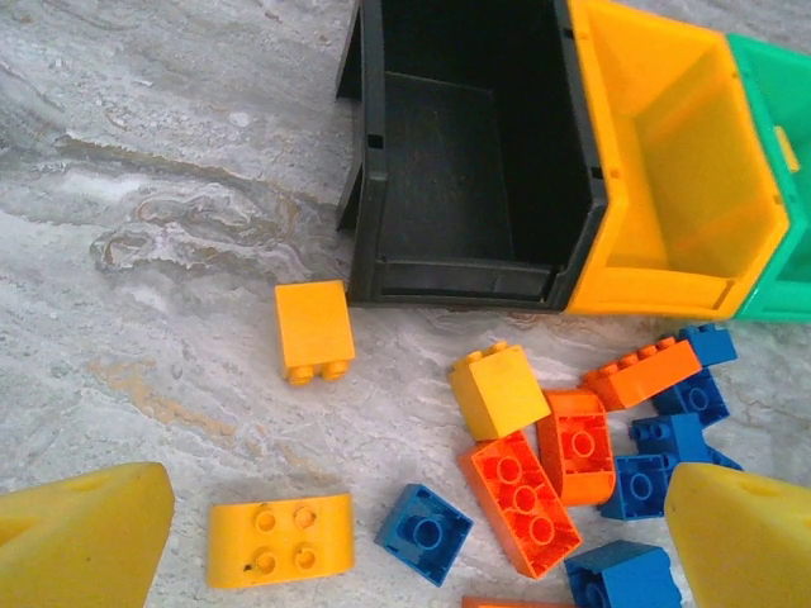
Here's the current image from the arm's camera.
### If a laser dot intended for the rounded yellow-orange brick @ (279, 541) fell on the small square blue brick @ (425, 532), would the dot be off to the left or right of where it should be?
right

### Suppose each object is pasted where the other one was. Is the small square blue brick @ (425, 532) now to the right or left of the rounded yellow-orange brick @ (279, 541)?
left

